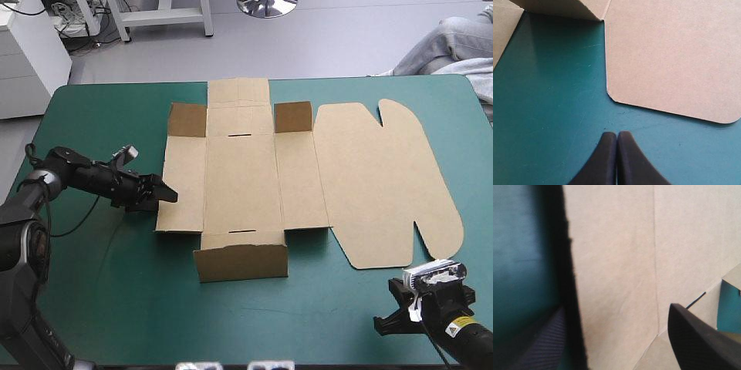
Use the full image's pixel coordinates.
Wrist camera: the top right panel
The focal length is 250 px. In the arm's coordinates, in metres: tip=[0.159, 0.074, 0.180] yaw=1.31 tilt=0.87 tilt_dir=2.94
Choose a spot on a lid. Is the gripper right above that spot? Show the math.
Lid: pixel (689, 39)
Spot straight below the gripper: (620, 181)
Error right in the picture ~ 0.073 m
Error up in the picture ~ 0.142 m
Picture right, in the arm's axes = (cos(yaw), sin(yaw)) = (cos(1.31), sin(1.31)) = (0.258, 0.966)
Picture up, in the arm's axes = (-sin(yaw), cos(yaw)) = (-0.966, 0.258)
Move = error right * picture right + error up * picture up = 0.073 * (0.258, 0.966) + 0.142 * (-0.966, 0.258) = (-0.118, 0.107) m
Target = tip + move = (0.159, 0.074) + (-0.118, 0.107) = (0.041, 0.181) m
Distance to move = sqrt((-0.118)**2 + 0.107**2) = 0.159 m
Lined up (within 0.02 m)? 0.159 >= 0.02, so no
